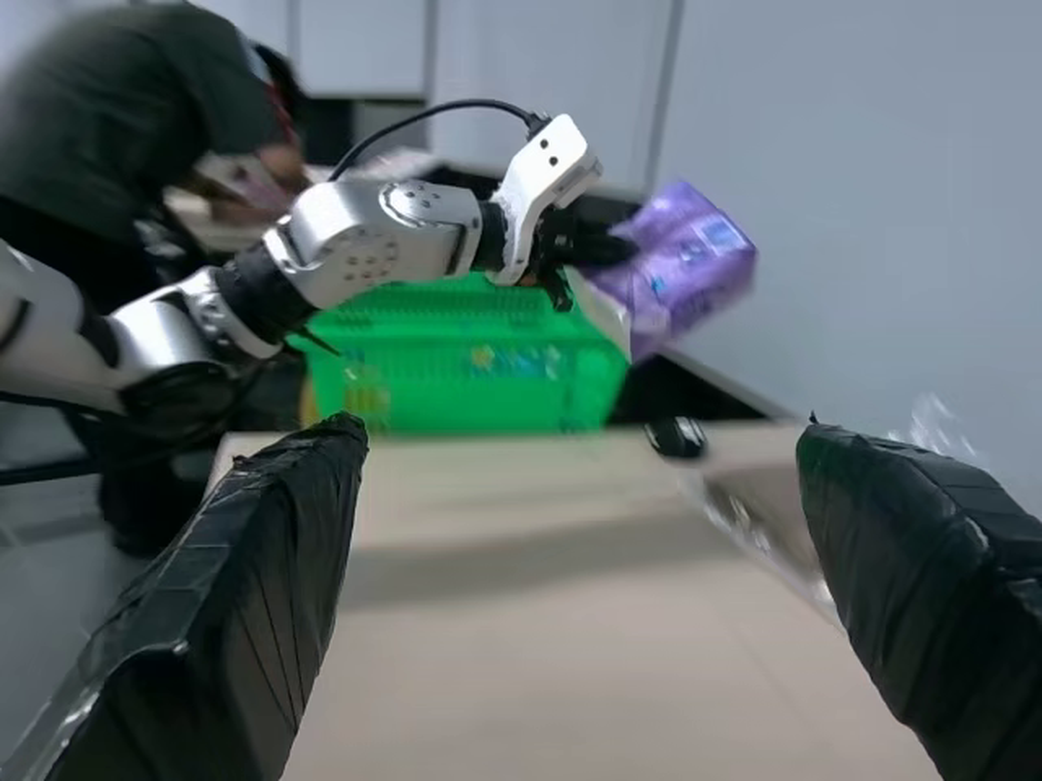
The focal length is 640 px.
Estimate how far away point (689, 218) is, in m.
0.444
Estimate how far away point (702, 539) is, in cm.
55.9
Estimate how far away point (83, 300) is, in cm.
33.2
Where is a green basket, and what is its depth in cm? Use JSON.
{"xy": [453, 357], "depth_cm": 66.6}
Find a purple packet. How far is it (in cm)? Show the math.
Location: (692, 264)
Edges: (597, 325), (730, 219)
Size in the image = √((730 − 597)² + (325 − 219)²) = 170 px
Actual size ≈ 11.4 cm
Distance from the camera = focal length × actual size / size in the image = 640 × 11.4 / 170 = 42.9 cm
